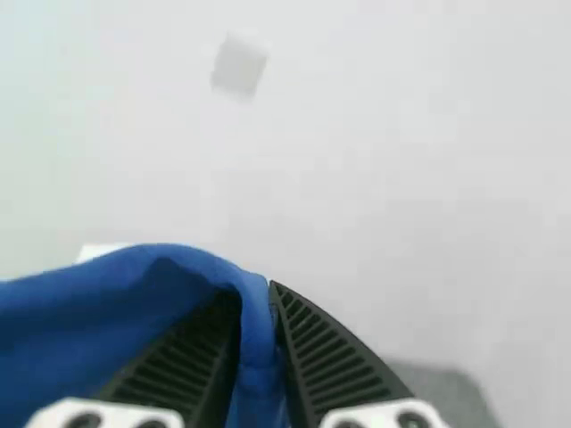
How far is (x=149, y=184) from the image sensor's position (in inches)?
21.16

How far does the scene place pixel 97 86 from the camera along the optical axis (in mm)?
481

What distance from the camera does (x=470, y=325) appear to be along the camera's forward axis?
2.270 feet

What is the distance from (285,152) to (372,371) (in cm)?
46.3

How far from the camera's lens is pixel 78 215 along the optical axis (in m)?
0.547

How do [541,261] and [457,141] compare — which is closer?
[457,141]

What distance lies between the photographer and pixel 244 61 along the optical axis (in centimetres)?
48.3

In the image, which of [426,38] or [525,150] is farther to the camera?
[525,150]

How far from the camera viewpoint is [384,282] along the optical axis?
640 mm

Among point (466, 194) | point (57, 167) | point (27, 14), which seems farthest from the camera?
point (466, 194)

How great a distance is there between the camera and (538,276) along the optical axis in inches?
25.55

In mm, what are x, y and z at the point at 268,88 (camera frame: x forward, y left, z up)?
(499, 31, 156)

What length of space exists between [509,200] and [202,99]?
18.06 inches

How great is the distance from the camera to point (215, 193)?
0.551 m

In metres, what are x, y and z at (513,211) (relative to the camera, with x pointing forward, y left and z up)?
(0.604, -0.328, 0.004)

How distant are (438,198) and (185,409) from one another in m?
0.558

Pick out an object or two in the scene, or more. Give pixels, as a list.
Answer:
- blue shirt (108, 304)

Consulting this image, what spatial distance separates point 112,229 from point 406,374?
20.07 inches
